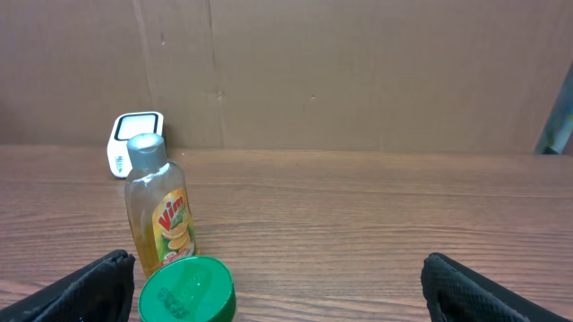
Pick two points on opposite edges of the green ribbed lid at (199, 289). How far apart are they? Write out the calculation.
Actual span ≈ 6.6 cm
Opposite edges: (142, 289), (234, 289)
Apparent span = 234 - 142 = 92 px
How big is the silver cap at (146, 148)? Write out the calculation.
Actual span ≈ 3.3 cm
Opposite edges: (144, 133), (149, 169)
Apparent span = √((149 - 144)² + (169 - 133)²) = 36 px
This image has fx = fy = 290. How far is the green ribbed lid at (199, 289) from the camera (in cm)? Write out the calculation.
Depth = focal length · actual span / apparent span = 290 · 6.6 / 92 = 20.8 cm
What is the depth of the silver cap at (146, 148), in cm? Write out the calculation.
Depth = focal length · actual span / apparent span = 290 · 3.3 / 36 = 26.6 cm
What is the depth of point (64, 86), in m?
0.620
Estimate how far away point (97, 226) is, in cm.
40.1
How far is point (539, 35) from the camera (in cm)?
50.1
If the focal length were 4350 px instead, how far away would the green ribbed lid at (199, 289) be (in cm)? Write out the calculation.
Depth = focal length · actual span / apparent span = 4350 · 6.6 / 92 = 312.1 cm
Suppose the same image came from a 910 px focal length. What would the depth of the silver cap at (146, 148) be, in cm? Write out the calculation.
Depth = focal length · actual span / apparent span = 910 · 3.3 / 36 = 83.4 cm
